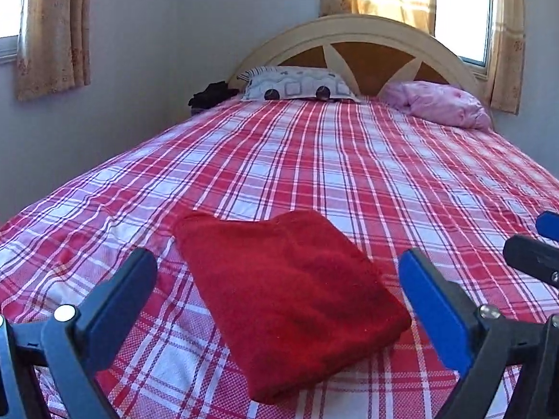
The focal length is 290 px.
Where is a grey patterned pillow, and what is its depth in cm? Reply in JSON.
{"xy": [266, 83], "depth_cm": 147.1}
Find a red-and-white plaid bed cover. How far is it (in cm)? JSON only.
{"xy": [399, 182], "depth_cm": 64.4}
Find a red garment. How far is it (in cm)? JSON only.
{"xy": [298, 305], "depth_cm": 25.5}
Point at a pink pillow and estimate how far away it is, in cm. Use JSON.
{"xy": [445, 104], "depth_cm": 134.4}
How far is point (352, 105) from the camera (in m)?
1.461
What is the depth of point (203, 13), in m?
1.921
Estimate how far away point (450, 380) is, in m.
0.207
